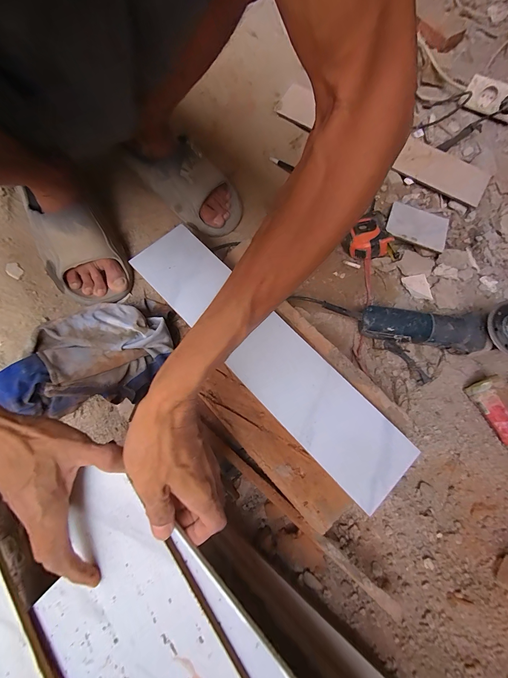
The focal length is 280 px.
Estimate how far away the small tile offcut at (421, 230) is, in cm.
57.0
